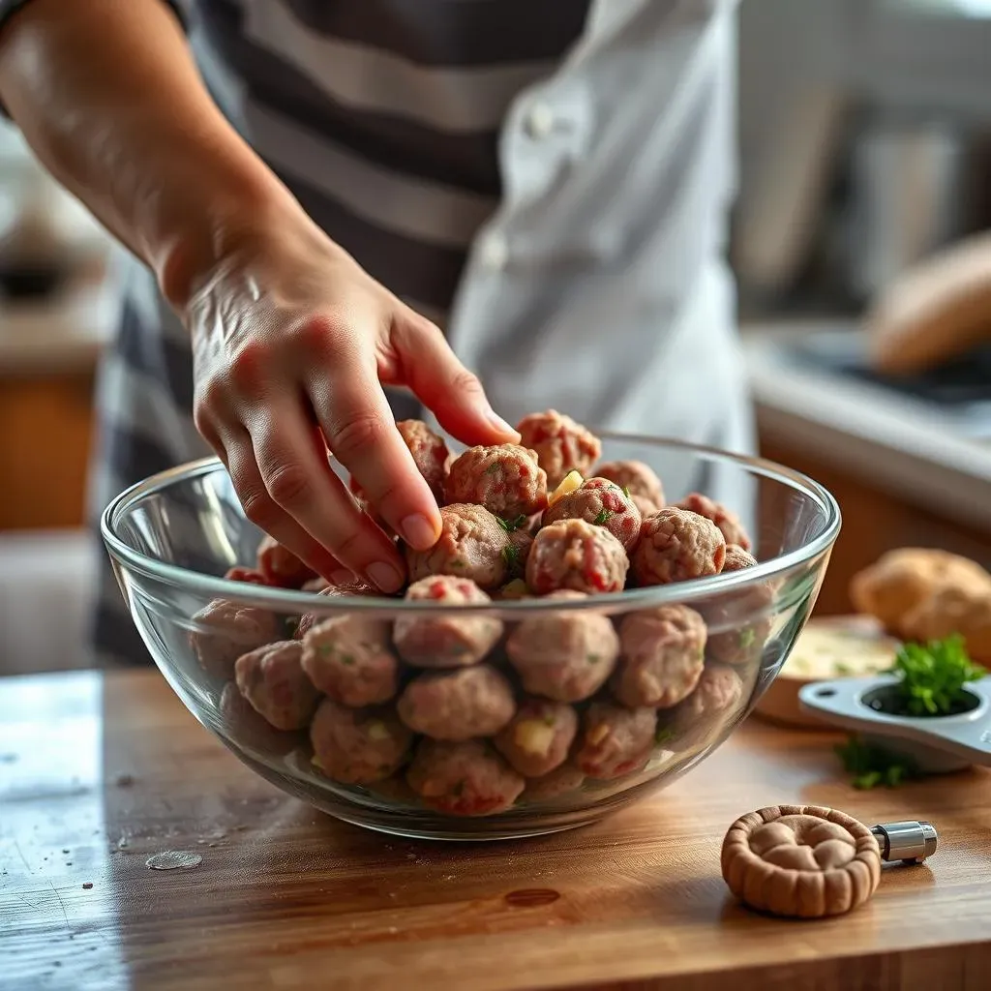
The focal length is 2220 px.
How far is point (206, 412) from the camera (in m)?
0.851
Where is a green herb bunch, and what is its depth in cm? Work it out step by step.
Pixel: (874, 765)
Edges: (836, 752), (918, 776)
Size in pixels = √((918 - 836)² + (776 - 752)²) = 85 px
True size ≈ 3.5 cm
Depth = focal length × true size / size in pixels = 2220 × 3.5 / 85 = 91.4 cm
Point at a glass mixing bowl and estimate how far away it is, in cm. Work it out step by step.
Pixel: (473, 776)
Edges: (152, 652), (791, 647)
Size in pixels = √((791 - 152)² + (652 - 647)²) = 639 px
True size ≈ 23.2 cm
Depth = focal length × true size / size in pixels = 2220 × 23.2 / 639 = 80.6 cm
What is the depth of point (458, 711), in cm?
76.0
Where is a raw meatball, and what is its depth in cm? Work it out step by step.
Pixel: (458, 704)
Edges: (397, 707), (512, 700)
Size in pixels = √((512 - 397)² + (707 - 700)²) = 115 px
True size ≈ 4.0 cm
Depth = focal length × true size / size in pixels = 2220 × 4.0 / 115 = 77.2 cm
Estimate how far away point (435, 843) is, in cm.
83.9
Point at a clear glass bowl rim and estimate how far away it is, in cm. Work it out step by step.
Pixel: (496, 610)
Edges: (115, 560), (833, 540)
Size in pixels = √((833 - 115)² + (560 - 540)²) = 718 px
True size ≈ 25.3 cm
Depth = focal length × true size / size in pixels = 2220 × 25.3 / 718 = 78.2 cm
